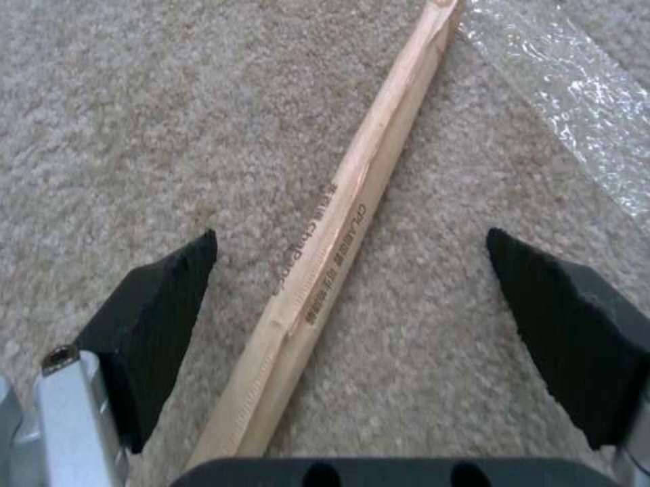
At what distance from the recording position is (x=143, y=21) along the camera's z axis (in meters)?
0.162

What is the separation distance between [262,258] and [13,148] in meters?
0.121

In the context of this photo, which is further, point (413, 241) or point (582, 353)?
point (413, 241)

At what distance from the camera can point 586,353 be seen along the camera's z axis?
3.14 inches

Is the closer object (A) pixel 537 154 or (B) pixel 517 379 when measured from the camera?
(B) pixel 517 379

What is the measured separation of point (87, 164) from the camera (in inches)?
5.54

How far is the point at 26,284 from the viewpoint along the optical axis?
126 millimetres

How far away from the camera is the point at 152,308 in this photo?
0.260 feet

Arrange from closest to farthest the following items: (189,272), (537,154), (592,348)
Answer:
1. (592,348)
2. (189,272)
3. (537,154)

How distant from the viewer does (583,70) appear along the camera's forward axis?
14.2cm

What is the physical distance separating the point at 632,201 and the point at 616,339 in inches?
3.12

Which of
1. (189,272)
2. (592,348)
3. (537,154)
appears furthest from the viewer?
(537,154)

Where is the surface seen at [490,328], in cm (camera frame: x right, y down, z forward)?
(5.6, 2.2, 11.2)

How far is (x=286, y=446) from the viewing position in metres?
0.105

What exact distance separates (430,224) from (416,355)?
38 mm

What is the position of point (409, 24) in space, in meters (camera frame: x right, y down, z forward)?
(0.039, -0.077, 0.153)

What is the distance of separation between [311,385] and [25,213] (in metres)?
0.130

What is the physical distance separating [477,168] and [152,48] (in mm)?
153

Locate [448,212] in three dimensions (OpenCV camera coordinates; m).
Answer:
(0.046, -0.009, 0.126)

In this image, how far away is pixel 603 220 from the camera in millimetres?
122

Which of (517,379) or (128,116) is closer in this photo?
(517,379)

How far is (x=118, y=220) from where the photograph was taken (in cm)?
13.3

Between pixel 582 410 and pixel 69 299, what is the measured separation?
0.167 metres
